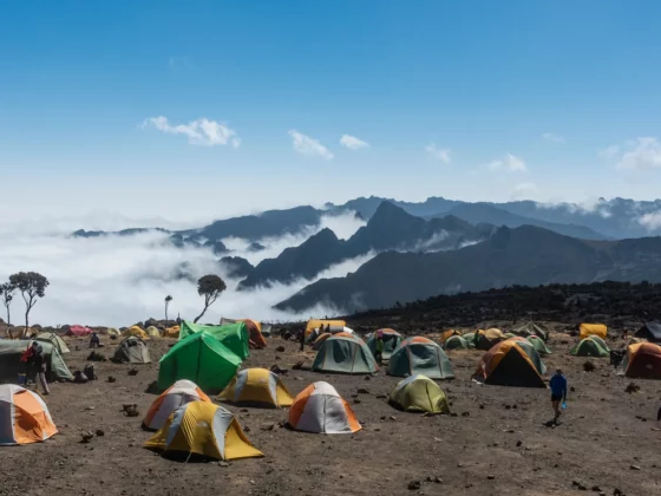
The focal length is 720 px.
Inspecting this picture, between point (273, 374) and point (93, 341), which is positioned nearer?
point (273, 374)

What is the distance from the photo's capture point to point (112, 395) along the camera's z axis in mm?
23434

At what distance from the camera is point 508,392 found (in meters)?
26.9

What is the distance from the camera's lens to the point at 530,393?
26.8 meters

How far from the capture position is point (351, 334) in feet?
112

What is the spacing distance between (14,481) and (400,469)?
780cm

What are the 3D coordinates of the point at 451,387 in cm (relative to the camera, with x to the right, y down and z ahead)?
(436, 514, 2708)

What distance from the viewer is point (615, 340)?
5064 centimetres

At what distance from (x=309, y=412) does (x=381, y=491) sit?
4.64 m

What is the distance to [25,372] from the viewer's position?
945 inches

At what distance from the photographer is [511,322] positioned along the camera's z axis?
209 feet

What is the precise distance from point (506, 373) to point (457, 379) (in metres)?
1.96

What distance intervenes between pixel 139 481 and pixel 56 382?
13.5 meters

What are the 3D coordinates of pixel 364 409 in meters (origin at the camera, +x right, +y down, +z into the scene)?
(0.96, 4.86, 21.97)

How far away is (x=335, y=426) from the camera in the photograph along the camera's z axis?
18.2 metres

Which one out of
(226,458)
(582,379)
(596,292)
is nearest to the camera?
(226,458)

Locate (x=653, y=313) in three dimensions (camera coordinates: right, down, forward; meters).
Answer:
(28.74, 5.90, 68.03)

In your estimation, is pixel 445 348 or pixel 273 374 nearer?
pixel 273 374

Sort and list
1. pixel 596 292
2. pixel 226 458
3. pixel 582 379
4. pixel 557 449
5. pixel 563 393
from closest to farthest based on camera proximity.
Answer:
pixel 226 458 → pixel 557 449 → pixel 563 393 → pixel 582 379 → pixel 596 292

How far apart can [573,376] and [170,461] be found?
72.0ft

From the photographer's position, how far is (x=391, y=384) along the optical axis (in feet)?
91.4

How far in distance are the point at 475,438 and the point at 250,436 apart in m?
5.73

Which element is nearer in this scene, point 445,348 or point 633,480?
point 633,480
